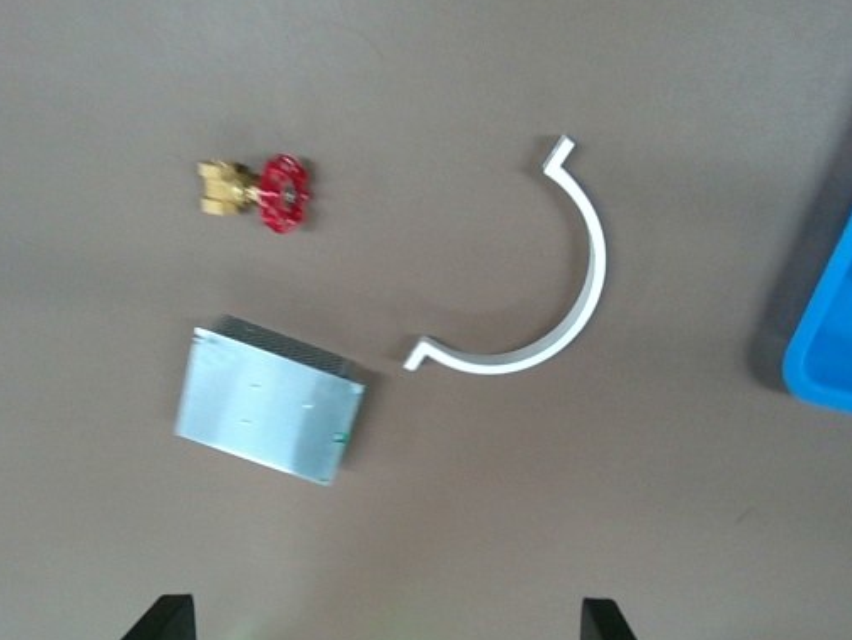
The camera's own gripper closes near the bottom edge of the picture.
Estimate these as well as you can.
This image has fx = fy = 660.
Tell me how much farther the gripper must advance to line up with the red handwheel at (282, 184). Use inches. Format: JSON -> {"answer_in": 11.2}
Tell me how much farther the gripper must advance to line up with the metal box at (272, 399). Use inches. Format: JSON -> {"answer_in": 13.5}
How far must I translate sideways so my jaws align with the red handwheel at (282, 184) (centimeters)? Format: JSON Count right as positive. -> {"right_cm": -8.7}
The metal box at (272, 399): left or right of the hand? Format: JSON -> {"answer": "left"}
